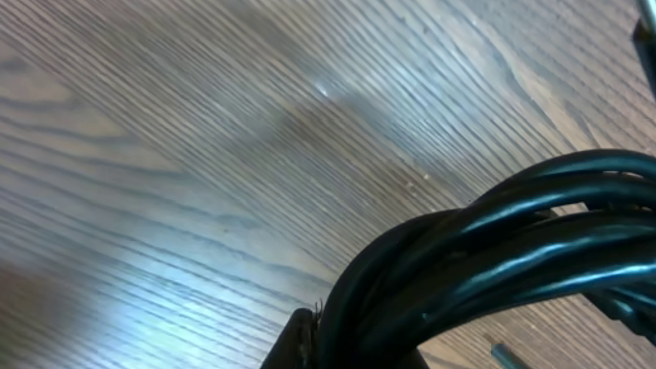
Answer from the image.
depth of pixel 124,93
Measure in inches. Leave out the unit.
9
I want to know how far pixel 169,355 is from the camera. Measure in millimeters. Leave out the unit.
254
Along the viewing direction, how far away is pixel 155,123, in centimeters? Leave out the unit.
22
